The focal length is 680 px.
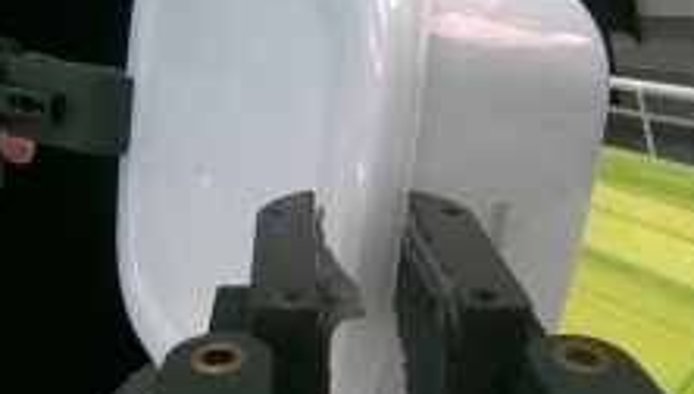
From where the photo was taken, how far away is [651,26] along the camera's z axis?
71.63 inches

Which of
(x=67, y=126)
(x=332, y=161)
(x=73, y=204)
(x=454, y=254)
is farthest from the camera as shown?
(x=73, y=204)

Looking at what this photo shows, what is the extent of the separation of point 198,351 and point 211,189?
10.2 centimetres

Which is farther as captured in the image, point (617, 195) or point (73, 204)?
point (73, 204)

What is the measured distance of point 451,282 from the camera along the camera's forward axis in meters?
0.08

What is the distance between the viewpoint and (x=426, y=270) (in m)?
0.09

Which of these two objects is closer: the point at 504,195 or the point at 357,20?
the point at 357,20

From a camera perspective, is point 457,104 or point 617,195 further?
point 617,195

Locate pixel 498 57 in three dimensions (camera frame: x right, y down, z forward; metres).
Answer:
(0.029, -0.027, 0.135)

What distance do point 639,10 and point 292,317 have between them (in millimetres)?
1921

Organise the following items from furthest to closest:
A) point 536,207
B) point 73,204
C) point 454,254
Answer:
1. point 73,204
2. point 536,207
3. point 454,254

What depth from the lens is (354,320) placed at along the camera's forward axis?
0.335 feet

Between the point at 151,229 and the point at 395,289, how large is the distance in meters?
0.11

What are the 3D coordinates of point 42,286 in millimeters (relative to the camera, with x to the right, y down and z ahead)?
(-577, 168, 1243)

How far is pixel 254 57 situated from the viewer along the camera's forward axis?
0.15m

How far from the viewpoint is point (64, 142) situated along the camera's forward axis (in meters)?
0.20

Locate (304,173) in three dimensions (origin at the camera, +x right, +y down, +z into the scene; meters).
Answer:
(-0.008, -0.004, 0.127)

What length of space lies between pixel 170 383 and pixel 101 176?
124.9cm

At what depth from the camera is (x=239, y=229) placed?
6.24 inches

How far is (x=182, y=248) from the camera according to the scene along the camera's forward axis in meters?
0.18

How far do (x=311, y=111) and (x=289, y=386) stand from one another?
62 mm

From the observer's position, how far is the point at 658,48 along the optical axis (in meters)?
1.79

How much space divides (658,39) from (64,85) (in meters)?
1.89
